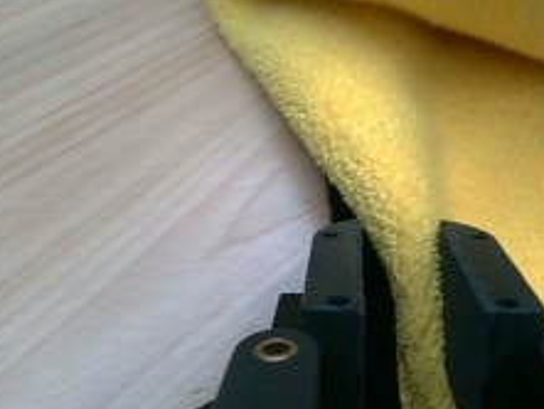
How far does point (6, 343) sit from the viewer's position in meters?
0.114

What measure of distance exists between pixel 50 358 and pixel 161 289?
2.5 centimetres

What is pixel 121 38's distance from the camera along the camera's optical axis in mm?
162

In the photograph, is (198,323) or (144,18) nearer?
(198,323)

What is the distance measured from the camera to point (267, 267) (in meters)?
0.119

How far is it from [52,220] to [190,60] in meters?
0.058

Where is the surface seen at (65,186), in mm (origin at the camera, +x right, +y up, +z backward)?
(-48, 4, -135)

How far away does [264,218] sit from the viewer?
12.6 cm

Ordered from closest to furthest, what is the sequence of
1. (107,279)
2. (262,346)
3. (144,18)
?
(262,346) → (107,279) → (144,18)

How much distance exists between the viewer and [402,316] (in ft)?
0.301

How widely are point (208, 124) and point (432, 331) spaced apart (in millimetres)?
81

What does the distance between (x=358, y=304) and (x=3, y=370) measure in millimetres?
77

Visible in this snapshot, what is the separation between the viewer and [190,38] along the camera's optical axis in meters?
0.161

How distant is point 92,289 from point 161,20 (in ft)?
0.283

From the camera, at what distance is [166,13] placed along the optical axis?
168 mm

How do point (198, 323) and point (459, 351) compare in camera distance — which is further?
point (198, 323)

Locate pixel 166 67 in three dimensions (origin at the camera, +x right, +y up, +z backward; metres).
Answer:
(-0.028, 0.037, -0.155)

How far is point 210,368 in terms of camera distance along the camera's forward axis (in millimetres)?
107

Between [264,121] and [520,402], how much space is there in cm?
9.4

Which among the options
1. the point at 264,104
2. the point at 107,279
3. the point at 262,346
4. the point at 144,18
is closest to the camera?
the point at 262,346

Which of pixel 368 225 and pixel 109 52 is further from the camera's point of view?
pixel 109 52

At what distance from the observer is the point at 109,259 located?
12.2cm

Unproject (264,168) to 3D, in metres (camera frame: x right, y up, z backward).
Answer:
(-0.001, 0.009, -0.134)
